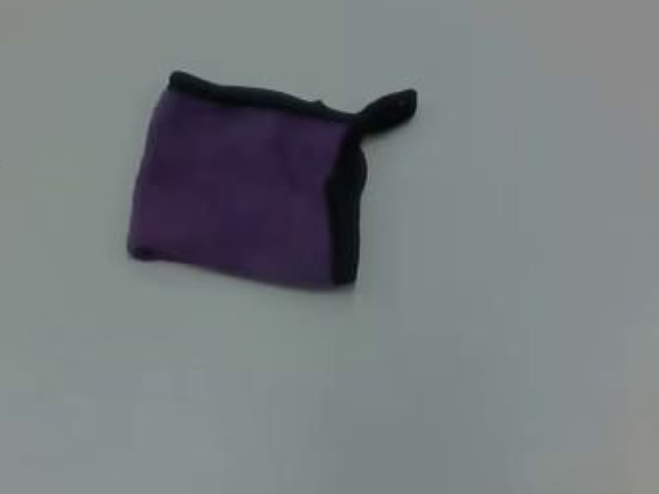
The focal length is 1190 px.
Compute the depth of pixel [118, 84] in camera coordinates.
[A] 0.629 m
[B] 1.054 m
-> [A]
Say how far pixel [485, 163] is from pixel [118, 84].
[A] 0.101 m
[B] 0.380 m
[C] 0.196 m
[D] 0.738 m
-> [C]
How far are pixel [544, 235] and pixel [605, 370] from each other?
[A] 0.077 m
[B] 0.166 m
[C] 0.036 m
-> [A]
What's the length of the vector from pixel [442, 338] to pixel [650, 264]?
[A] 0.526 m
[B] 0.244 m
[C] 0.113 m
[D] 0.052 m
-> [C]
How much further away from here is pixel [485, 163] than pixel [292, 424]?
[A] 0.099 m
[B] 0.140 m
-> [A]
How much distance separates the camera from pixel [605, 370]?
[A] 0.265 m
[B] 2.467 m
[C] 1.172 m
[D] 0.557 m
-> [D]
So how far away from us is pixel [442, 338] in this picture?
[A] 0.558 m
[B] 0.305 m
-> [A]
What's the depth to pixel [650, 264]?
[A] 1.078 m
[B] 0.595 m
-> [B]
